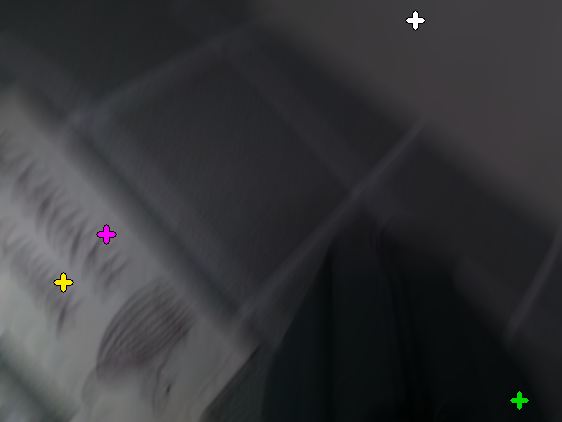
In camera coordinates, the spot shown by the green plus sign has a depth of 5.9 cm.
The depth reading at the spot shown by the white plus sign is 17.3 cm.
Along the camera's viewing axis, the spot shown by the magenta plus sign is 8.9 cm out.
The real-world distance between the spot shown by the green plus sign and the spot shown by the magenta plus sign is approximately 6.4 cm.
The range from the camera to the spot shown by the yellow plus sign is 8.4 cm.
